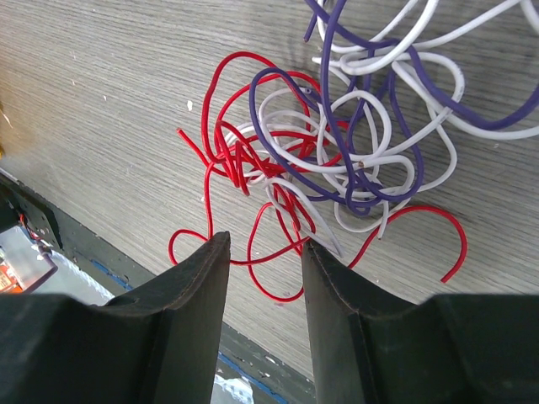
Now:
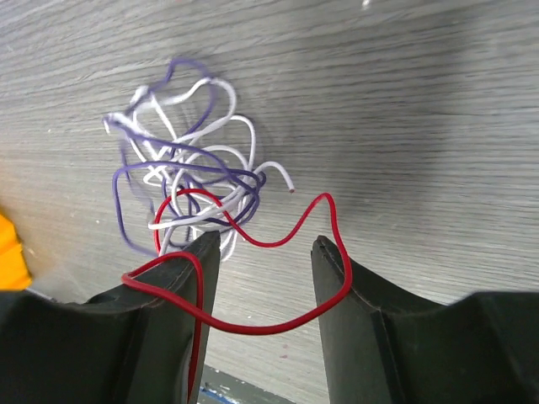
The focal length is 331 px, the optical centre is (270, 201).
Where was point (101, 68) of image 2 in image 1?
out of view
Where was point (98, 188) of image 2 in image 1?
[121, 53]
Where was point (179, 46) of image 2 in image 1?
out of view
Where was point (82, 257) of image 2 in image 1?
[70, 138]
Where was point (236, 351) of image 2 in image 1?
hidden
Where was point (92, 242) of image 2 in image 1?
[89, 123]
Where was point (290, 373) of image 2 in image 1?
[279, 322]
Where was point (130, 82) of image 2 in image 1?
out of view
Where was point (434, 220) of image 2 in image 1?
out of view
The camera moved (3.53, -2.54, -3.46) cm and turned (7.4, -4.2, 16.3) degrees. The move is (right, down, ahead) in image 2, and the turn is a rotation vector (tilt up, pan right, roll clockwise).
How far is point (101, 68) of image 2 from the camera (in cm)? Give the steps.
Match in image 1: out of view, so can't triangulate
Depth by eye ≈ 16.8 cm
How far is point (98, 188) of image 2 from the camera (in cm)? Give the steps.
Match in image 1: (121, 53)
Lens distortion: small
With the camera's turn undone = (121, 53) rotated by (-7.4, 4.2, -16.3) degrees = (127, 145)
Shift in y = 145 - 188 = -43 px
Pixels from centre = 145 - 201 = -56 px
Depth = (focal length × move down - pixels from centre × move ahead) / shift = (331 × (-2.54) - (-56) × (-3.46)) / (-43) = (-840.74 - 193.76) / (-43) = -1034.5 / (-43) = 24.1 cm
